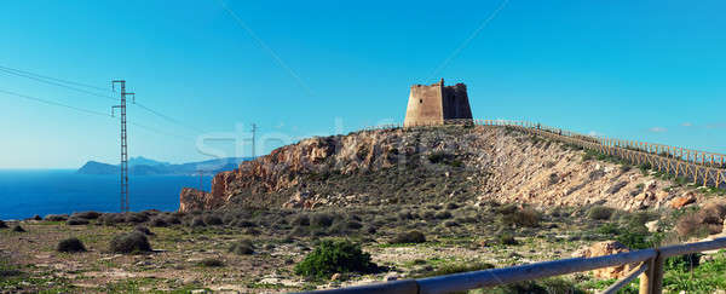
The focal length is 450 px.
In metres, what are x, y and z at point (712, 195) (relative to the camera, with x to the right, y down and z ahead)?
(15.66, 2.17, 20.14)

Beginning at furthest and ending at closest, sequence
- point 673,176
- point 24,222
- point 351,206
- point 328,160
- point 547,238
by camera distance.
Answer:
point 328,160
point 351,206
point 24,222
point 673,176
point 547,238

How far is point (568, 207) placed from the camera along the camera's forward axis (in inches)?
1144

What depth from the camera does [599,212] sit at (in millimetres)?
24172

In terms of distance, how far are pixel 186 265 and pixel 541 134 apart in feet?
154

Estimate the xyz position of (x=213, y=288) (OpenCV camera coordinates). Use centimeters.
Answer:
(-390, 369, 1171)

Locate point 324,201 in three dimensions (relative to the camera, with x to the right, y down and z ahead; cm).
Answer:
(-421, 601, 4953)

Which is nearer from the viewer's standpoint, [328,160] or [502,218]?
[502,218]

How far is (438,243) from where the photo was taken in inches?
757

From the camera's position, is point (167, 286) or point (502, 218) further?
point (502, 218)

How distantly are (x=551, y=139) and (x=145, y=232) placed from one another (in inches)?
1573

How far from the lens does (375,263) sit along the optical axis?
48.7 ft

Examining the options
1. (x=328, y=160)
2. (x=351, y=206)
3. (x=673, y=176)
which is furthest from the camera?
(x=328, y=160)

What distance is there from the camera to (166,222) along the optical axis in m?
29.4

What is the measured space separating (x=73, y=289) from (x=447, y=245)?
1315 cm

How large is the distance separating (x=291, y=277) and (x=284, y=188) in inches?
1763

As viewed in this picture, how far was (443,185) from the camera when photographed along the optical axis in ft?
151

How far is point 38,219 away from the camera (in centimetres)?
3247

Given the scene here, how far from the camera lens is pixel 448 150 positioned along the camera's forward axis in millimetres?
54188

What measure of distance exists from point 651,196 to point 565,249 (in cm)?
1134

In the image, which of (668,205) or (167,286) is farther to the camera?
(668,205)

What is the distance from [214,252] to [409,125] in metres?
55.6

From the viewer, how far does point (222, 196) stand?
2477 inches
